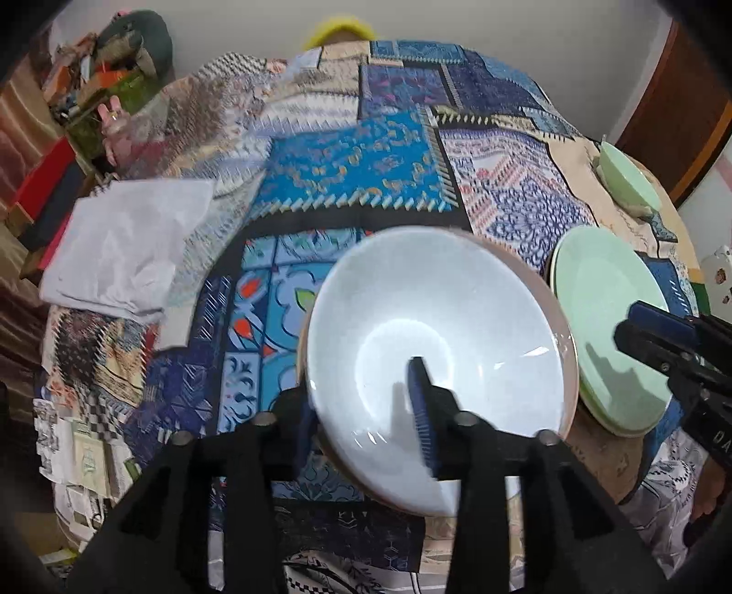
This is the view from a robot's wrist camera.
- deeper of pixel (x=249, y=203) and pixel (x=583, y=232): Pixel (x=249, y=203)
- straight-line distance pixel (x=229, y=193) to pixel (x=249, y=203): 4.2 inches
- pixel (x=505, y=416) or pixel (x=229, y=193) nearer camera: Pixel (x=505, y=416)
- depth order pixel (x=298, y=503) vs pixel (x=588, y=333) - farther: Pixel (x=588, y=333)
